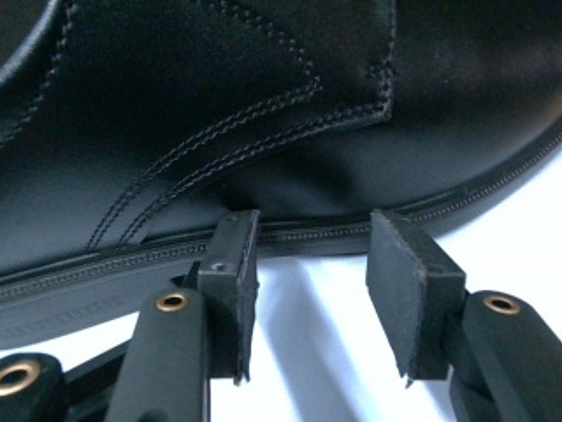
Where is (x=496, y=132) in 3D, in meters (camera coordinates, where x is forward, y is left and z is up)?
(0.116, -0.065, 0.024)

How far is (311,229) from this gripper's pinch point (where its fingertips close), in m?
0.005

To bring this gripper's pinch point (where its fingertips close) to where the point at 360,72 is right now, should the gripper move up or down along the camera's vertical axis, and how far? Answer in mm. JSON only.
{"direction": "up", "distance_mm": 39}

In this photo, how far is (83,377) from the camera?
63 mm

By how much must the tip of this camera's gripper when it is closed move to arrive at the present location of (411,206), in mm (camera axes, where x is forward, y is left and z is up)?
(12, -36, 10)

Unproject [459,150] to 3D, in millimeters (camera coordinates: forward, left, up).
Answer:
(111, -52, 18)

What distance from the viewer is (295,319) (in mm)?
125

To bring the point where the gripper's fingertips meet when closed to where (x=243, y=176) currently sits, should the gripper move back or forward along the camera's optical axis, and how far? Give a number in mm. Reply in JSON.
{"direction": "back", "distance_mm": 21}

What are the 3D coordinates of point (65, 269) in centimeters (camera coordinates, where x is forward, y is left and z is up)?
(9.8, 5.6, -1.5)

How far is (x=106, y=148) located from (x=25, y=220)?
4.4 centimetres

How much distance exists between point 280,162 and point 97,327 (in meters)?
0.09

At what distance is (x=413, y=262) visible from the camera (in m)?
0.08

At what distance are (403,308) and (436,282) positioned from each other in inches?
0.44

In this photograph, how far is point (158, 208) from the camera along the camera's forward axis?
0.09 metres

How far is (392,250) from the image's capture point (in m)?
0.09

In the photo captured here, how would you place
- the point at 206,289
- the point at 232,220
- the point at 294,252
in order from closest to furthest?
the point at 206,289
the point at 232,220
the point at 294,252

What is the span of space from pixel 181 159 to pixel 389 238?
51 millimetres

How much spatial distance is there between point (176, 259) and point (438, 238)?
0.08 metres

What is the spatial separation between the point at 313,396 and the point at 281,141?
7.5 centimetres

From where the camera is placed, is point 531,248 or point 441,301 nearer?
point 441,301

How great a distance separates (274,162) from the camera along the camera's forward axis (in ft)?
0.30

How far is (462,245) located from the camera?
13.1 centimetres

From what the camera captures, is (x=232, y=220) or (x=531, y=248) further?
(x=531, y=248)

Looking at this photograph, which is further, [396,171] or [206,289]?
[396,171]

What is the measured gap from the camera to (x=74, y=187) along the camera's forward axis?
0.331ft

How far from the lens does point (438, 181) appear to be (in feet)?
0.39

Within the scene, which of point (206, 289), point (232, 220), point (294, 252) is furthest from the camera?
point (294, 252)
